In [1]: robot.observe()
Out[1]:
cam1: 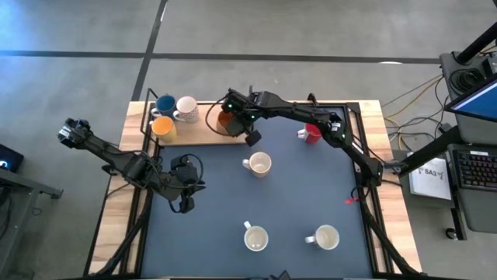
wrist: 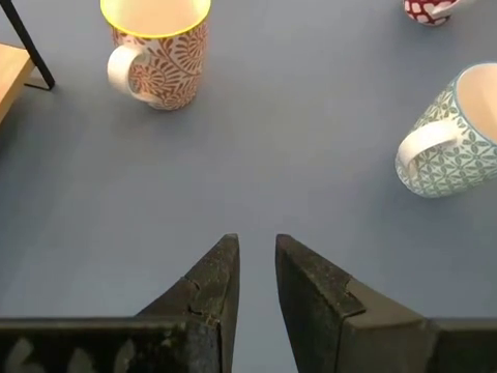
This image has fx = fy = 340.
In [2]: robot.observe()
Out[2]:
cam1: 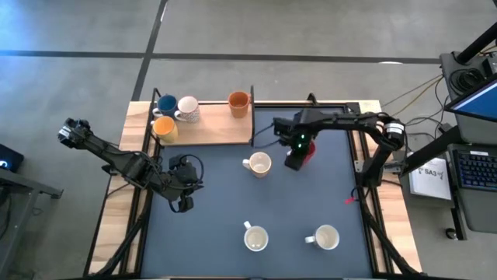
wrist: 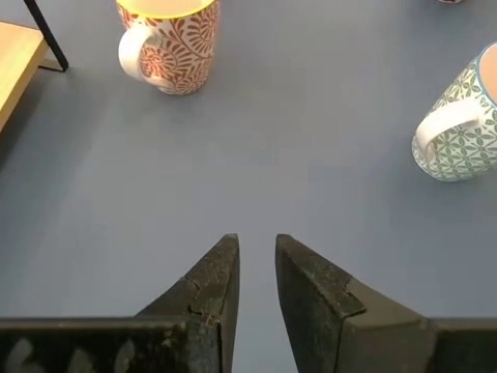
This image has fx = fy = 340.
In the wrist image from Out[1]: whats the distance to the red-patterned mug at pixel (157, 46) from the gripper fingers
20.7 cm

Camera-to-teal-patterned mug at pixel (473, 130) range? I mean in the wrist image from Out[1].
23.7 cm

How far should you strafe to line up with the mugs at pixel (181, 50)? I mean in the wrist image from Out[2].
4.9 cm left

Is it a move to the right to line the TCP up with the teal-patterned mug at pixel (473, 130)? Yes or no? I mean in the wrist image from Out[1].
yes

